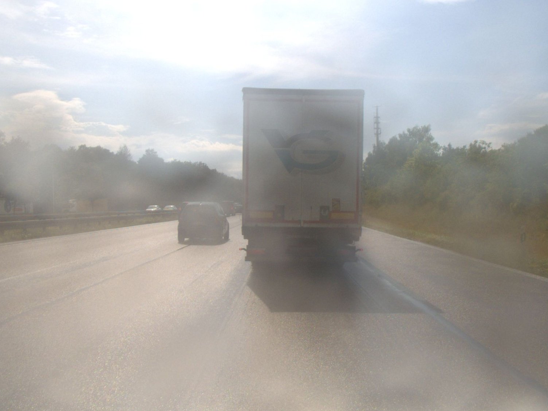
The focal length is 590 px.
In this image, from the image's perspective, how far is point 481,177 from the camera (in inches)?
1737

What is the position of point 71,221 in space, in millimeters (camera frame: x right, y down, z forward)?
(-10215, 787, 30090)

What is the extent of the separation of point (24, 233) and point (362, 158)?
17.5 meters

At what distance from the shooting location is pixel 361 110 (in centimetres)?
1218

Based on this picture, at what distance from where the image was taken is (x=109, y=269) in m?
13.9

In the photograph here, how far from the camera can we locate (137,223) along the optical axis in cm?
4175

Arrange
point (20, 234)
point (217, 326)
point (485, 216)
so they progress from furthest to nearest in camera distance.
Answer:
point (485, 216)
point (20, 234)
point (217, 326)

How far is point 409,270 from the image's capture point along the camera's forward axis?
13.9m

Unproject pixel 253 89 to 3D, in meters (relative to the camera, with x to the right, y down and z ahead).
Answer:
(-0.42, -2.32, 12.37)

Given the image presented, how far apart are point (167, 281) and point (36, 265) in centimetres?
424

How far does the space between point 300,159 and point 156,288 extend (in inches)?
153

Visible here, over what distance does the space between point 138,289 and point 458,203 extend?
127ft

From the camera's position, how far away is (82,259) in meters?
16.2

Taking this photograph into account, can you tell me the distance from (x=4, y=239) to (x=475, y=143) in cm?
3561

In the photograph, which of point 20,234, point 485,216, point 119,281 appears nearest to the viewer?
point 119,281

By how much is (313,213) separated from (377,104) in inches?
100

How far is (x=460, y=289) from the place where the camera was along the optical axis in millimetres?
10857

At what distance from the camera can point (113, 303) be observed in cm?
908

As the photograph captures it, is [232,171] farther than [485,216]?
No

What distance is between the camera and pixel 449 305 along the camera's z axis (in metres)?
8.93

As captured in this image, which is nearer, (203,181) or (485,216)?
(203,181)

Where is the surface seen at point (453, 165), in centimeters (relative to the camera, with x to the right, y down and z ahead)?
(1621, -342, 5241)

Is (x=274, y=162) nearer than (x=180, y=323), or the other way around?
(x=180, y=323)
